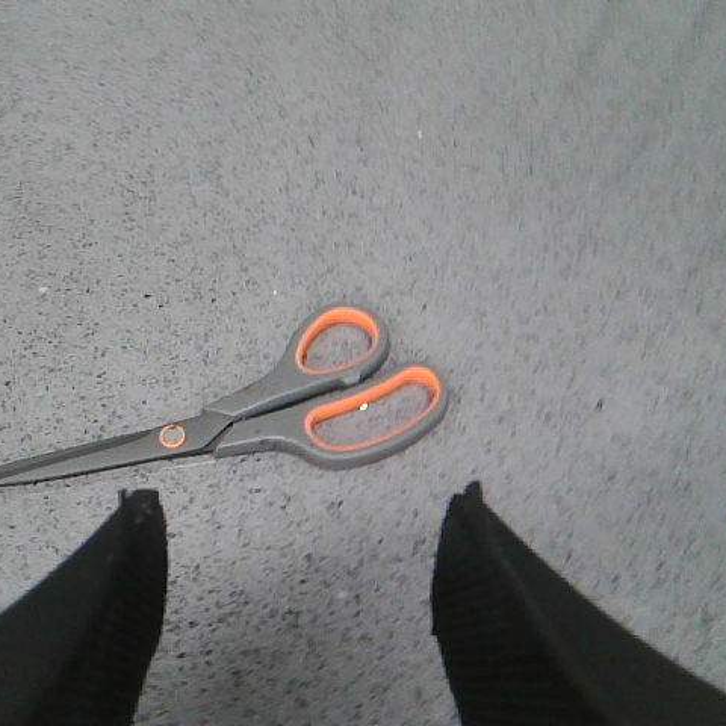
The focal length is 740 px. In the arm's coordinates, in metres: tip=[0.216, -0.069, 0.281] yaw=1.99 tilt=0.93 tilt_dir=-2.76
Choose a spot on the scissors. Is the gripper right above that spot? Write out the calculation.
Scissors: at (274, 415)
Where the gripper would land: (258, 696)
Error right in the picture ≈ 0.001 m
Error up in the picture ≈ 0.106 m
Picture right, in the arm's axes = (cos(yaw), sin(yaw)) = (cos(1.99), sin(1.99)) = (-0.407, 0.913)
Picture up, in the arm's axes = (-sin(yaw), cos(yaw)) = (-0.913, -0.407)
Move = error right × picture right + error up × picture up = 0.001 × (-0.407, 0.913) + 0.106 × (-0.913, -0.407) = (-0.097, -0.042) m
New position = tip + move = (0.216, -0.069) + (-0.097, -0.042) = (0.119, -0.111) m
Distance to move = √((-0.097)² + (-0.042)²) = 0.106 m
Lined up (within 0.02 m)? 0.106 ≥ 0.02, so no
